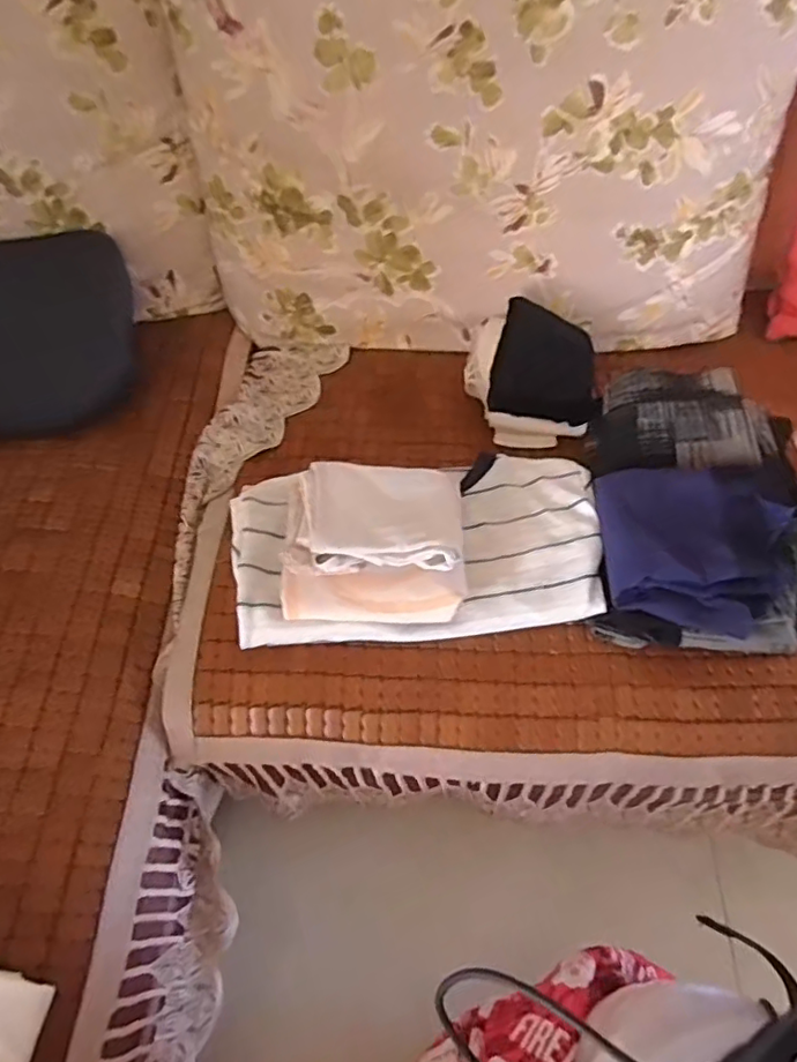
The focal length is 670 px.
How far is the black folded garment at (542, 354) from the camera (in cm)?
77.8
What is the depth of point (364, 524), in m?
0.61
